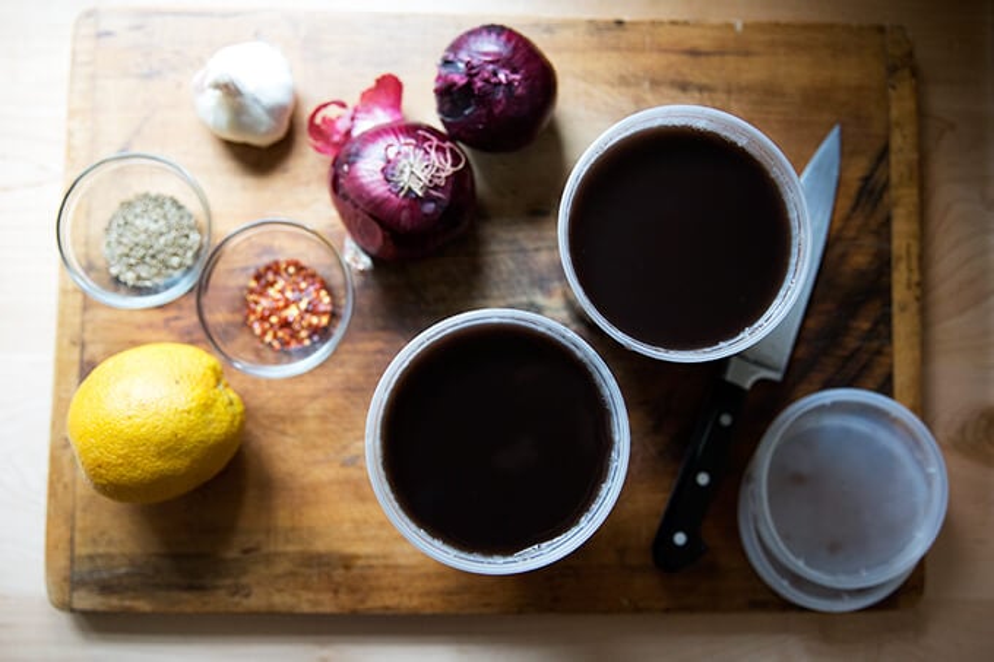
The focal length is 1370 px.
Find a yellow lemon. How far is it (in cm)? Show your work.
Position in the image: (154, 423)
Edges: (76, 453), (233, 390)
Size in the image = sqrt((233 - 76)^2 + (453 - 390)^2) = 169 px
Real size: about 8.6 cm
Distance from the camera = focal length * real size / size in the image = 1370 * 8.6 / 169 = 69.7 cm
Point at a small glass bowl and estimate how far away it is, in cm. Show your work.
Position in the image: (236, 285)
Edges: (246, 371), (291, 221)
Size in the image = sqrt((291 - 246)^2 + (371 - 221)^2) = 157 px
Real size: about 8.7 cm
Distance from the camera = focal length * real size / size in the image = 1370 * 8.7 / 157 = 75.9 cm
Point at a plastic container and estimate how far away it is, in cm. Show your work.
Position in the image: (582, 519)
Edges: (500, 309), (500, 572)
Size in the image = 572 - 309 = 263 px
Real size: about 13.1 cm
Distance from the camera = focal length * real size / size in the image = 1370 * 13.1 / 263 = 68.2 cm
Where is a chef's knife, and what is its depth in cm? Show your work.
Position in the image: (740, 379)
Edges: (661, 567), (836, 124)
Size in the image = sqrt((836 - 661)^2 + (567 - 124)^2) = 476 px
Real size: about 25.8 cm
Distance from the camera = focal length * real size / size in the image = 1370 * 25.8 / 476 = 74.3 cm
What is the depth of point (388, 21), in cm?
76.2
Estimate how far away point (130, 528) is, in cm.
75.5
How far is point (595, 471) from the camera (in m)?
0.684
